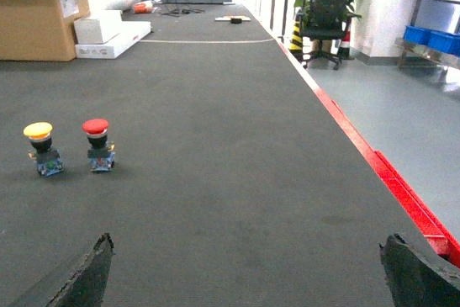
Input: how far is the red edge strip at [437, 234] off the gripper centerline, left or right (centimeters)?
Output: 26.7 cm to the right, approximately.
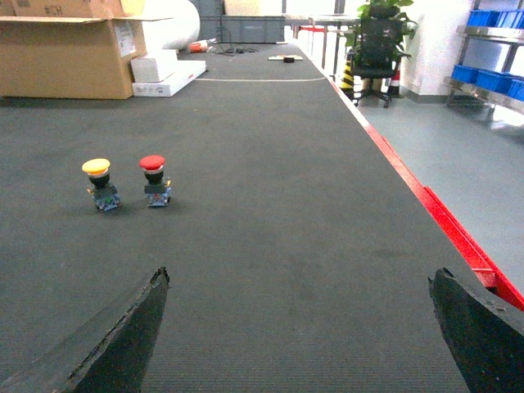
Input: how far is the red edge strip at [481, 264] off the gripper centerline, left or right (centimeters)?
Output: 26.8 cm to the right, approximately.
